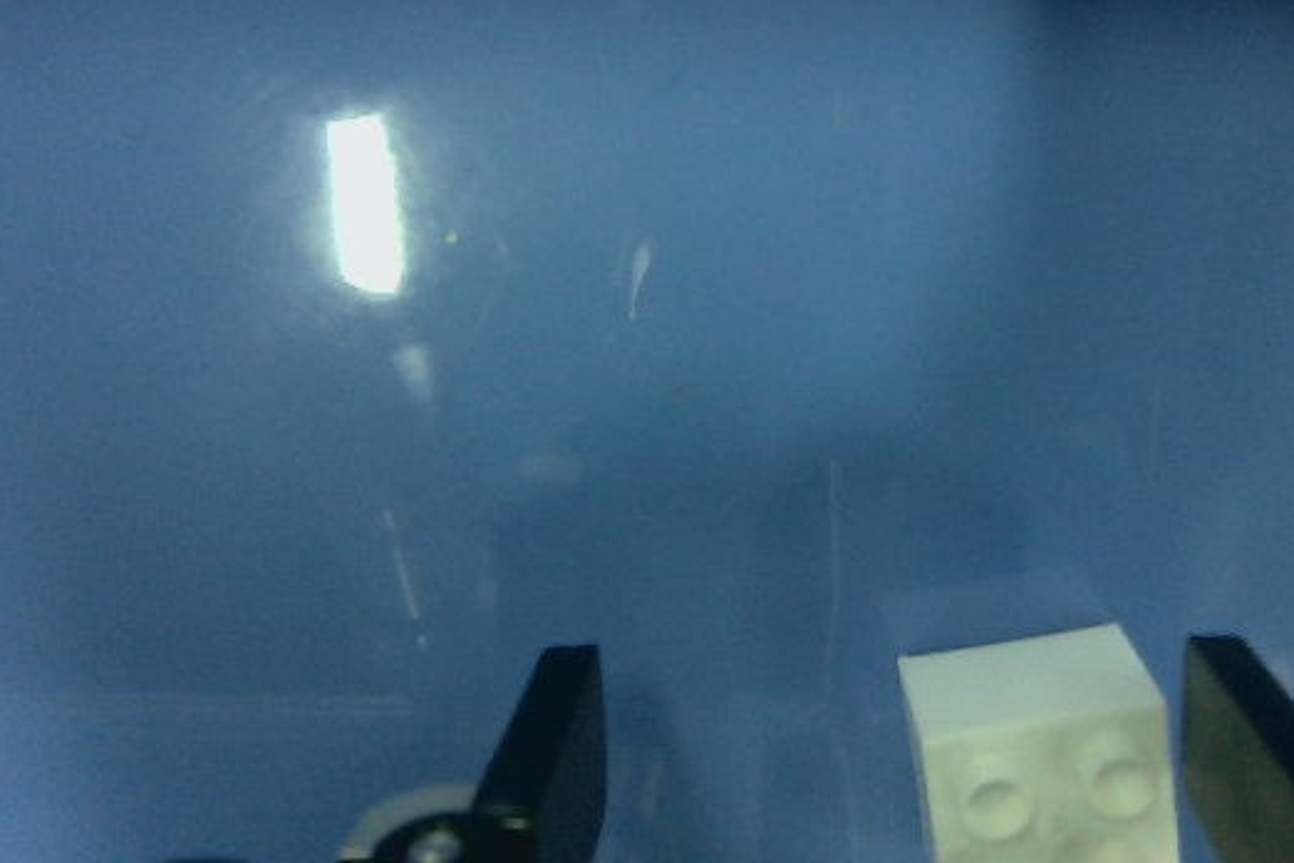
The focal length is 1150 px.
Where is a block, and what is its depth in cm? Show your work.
Location: (1042, 750)
Edges: (919, 779), (1167, 739)
Size in pixels = √((1167 − 919)² + (779 − 739)²) = 251 px
True size ≈ 3.2 cm
Depth = focal length × true size ÷ size in pixels = 1150 × 3.2 ÷ 251 = 14.7 cm
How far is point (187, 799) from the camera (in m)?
0.161
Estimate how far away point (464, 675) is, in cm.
16.1
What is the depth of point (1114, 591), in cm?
16.5
